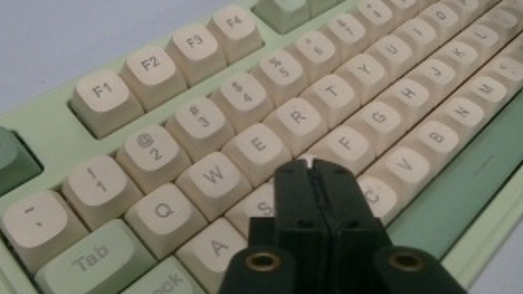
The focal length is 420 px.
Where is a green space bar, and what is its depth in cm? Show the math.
Location: (427, 227)
Endpoints: (462, 153), (499, 189)
Size in pixels = √((499 - 462)² + (189 - 153)²) = 52 px
Physical size ≈ 1.7 cm
Distance from the camera = focal length × physical size / size in pixels = 420 × 1.7 / 52 = 13.7 cm
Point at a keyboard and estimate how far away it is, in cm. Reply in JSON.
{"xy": [379, 68], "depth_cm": 16.5}
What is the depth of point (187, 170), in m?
0.131
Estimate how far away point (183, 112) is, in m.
0.137
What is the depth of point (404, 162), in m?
0.142
